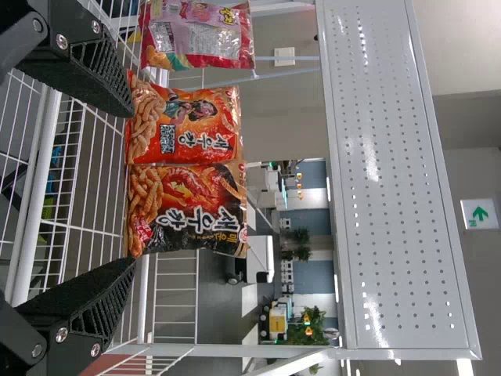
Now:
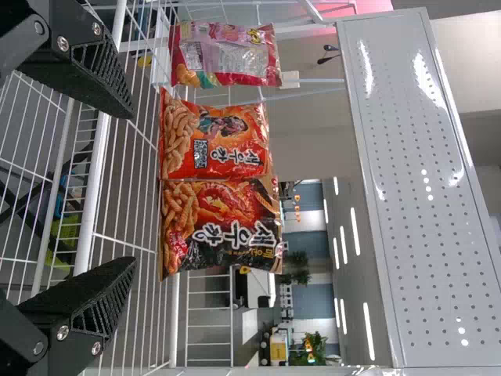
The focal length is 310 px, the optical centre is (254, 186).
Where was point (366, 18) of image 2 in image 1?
out of view
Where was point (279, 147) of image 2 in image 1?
[283, 125]
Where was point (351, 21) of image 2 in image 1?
out of view
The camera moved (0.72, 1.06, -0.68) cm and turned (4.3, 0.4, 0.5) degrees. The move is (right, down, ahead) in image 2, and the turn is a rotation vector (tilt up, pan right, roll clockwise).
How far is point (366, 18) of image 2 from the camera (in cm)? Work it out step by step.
In image 1: out of view, so can't triangulate
Depth by eye ≈ 67.0 cm
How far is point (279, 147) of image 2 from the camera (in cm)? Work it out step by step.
In image 1: (283, 125)
Lens distortion: small
Without the rotation = (283, 125) rotated by (-4.3, -0.4, -0.5) degrees = (280, 149)
Parallax in y = 149 − 147 = 2 px, too small to triangulate
Depth by eye ≈ 187.0 cm
